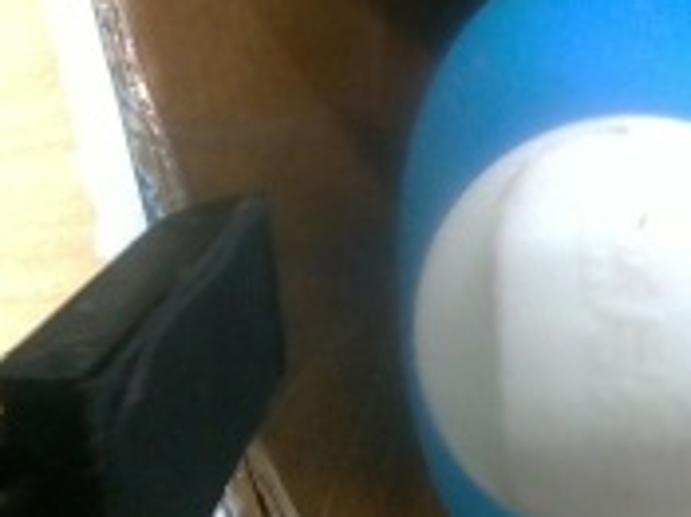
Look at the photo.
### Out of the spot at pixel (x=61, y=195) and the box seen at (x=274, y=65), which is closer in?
box seen at (x=274, y=65)

